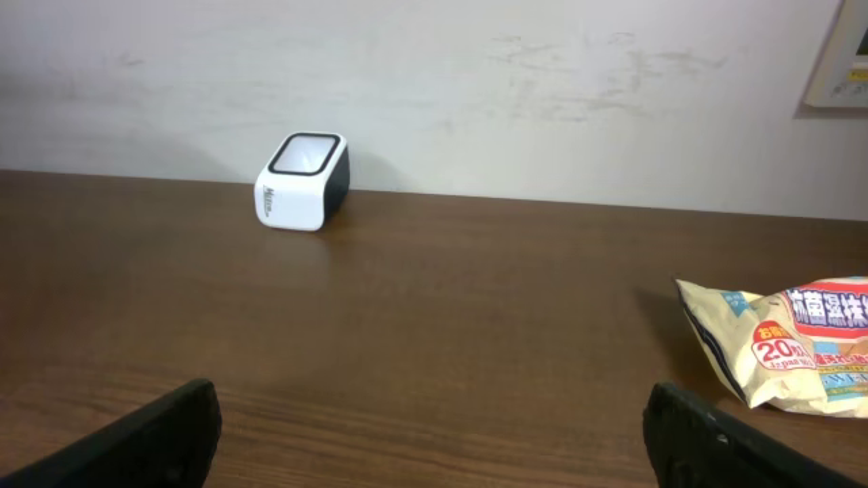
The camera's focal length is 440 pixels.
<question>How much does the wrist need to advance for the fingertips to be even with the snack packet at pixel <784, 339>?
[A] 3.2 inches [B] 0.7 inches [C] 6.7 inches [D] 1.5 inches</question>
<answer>C</answer>
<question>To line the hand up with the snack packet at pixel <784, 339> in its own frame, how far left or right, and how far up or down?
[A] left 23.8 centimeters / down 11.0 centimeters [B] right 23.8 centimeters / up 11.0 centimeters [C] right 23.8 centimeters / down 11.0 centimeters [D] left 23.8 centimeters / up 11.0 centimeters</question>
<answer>C</answer>
